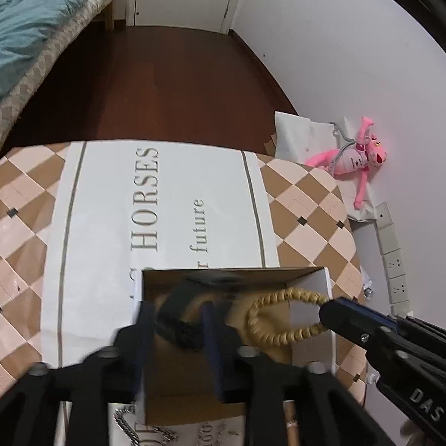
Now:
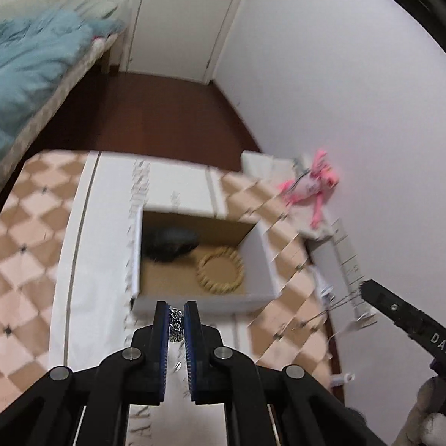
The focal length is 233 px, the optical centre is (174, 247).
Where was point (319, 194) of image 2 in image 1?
[365, 169]
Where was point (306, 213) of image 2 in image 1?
[348, 189]
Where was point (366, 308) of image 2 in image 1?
[403, 308]
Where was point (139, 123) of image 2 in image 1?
[151, 80]
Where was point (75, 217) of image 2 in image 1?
[54, 253]
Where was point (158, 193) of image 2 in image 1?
[171, 202]
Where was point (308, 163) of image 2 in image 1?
[351, 130]
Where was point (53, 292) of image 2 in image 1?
hidden
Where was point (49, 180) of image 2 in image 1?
[18, 196]
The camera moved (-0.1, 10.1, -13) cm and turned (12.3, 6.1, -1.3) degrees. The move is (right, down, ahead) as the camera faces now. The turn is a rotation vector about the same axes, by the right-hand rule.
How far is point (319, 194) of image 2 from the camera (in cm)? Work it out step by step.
In image 1: (365, 169)
Lens distortion: too large to triangulate
Depth by eye ≈ 81.9 cm
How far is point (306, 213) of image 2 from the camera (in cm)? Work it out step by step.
In image 1: (348, 189)
Lens distortion: too large to triangulate
Depth by eye ≈ 88.2 cm
